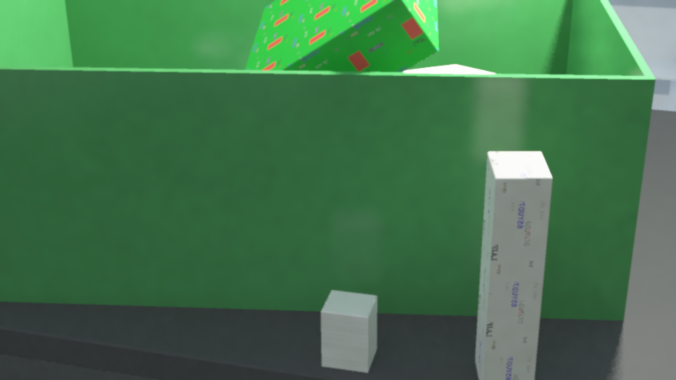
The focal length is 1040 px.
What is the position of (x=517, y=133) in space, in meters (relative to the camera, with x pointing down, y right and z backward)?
(-0.045, 0.143, -0.832)

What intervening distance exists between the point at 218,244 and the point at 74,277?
136 millimetres

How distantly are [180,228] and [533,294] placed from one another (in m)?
0.308

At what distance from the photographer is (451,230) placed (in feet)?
2.866

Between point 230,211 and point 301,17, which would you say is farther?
point 301,17

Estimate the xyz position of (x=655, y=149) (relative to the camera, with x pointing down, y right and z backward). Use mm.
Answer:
(-48, 375, -1232)

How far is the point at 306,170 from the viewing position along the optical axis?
2.817ft

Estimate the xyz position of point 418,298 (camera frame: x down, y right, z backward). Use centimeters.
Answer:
(9.4, 7.0, -90.5)

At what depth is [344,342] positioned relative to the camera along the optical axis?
826mm

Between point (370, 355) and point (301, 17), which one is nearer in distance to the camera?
point (370, 355)

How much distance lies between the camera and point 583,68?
1098 millimetres

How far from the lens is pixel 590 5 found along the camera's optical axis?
41.93 inches

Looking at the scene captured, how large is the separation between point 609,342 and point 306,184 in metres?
0.285

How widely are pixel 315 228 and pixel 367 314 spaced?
0.102 meters

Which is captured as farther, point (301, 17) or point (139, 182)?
point (301, 17)

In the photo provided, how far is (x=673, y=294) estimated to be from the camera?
93.8 cm

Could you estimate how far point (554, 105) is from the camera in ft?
2.690

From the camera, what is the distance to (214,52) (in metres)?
1.235

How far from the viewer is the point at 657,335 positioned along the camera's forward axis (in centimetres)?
87.9

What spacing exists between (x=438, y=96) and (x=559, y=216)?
0.480ft

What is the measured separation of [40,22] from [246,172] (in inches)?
16.11
